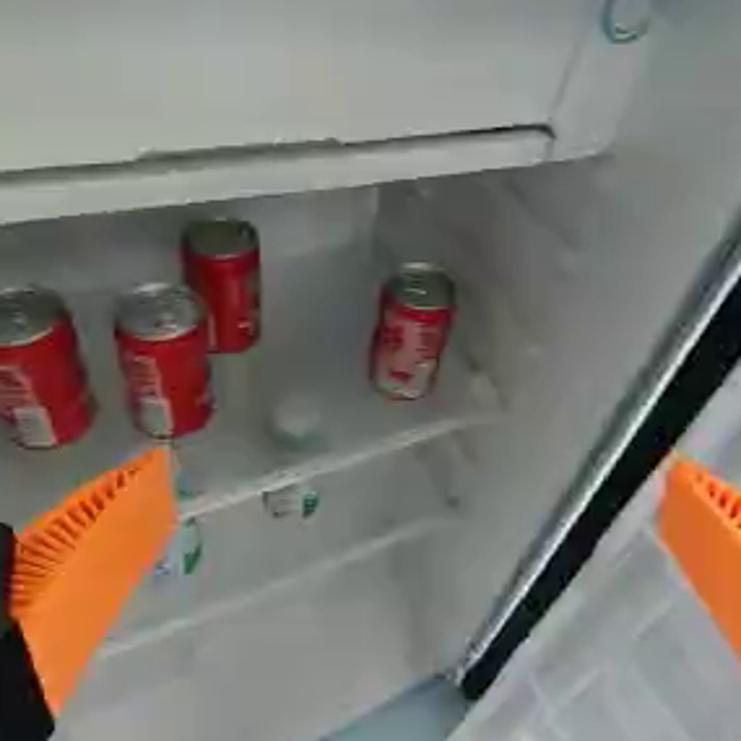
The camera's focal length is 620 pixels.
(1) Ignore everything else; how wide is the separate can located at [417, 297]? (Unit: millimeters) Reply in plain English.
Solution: The separate can located at [417, 297] measures 50 millimeters across.
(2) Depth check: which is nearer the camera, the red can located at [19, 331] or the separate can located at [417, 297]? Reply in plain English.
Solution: Weighing the red can located at [19, 331] against the separate can located at [417, 297] for camera distance, the nearer is the red can.
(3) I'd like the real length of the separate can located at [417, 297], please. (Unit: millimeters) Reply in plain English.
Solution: At full length, the separate can located at [417, 297] measures close to 108 millimeters.
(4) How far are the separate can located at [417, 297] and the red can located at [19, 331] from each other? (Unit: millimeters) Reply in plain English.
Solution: The red can located at [19, 331] lies at a distance from the separate can located at [417, 297] of about 250 millimeters.
